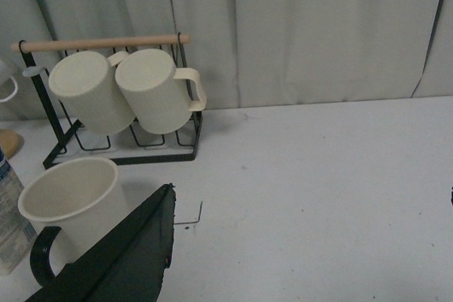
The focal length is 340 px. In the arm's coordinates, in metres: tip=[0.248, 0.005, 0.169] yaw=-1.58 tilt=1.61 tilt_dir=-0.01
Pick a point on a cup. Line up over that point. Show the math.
Cup: at (153, 85)
Spot straight below the gripper: below the image
Error right in the image ≈ -0.158 m
Error up in the image ≈ 0.306 m
Image right, in the arm's axes = (cos(yaw), sin(yaw)) = (cos(-1.58), sin(-1.58)) = (-0.009, -1.000)
Image up, in the arm's axes = (-sin(yaw), cos(yaw)) = (1.000, -0.009)
Move = error right × image right + error up × image up = -0.158 × (-0.009, -1.000) + 0.306 × (1.000, -0.009) = (0.307, 0.155) m
Target = tip + move = (0.248, 0.005) + (0.307, 0.155) = (0.555, 0.160) m
Length of the move = √(0.307² + 0.155²) = 0.344 m
Lined up already (within 0.02 m)? 0.344 ≥ 0.02, so no
